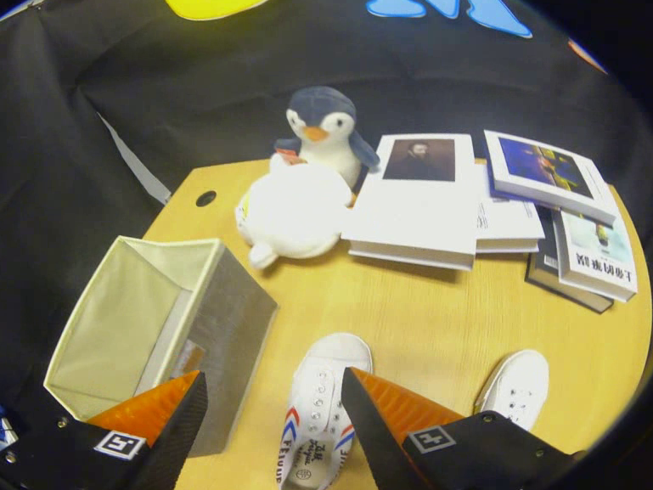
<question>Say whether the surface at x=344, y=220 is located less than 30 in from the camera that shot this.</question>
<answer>Yes</answer>
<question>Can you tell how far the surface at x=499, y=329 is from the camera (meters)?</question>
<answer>~0.298 m</answer>
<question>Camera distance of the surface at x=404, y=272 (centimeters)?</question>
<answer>~38.3 cm</answer>
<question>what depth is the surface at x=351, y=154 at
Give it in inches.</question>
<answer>~16.7 in</answer>
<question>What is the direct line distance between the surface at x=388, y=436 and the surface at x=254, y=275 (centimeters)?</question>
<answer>~38.6 cm</answer>
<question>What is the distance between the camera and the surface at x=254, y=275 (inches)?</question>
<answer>~17.1 in</answer>
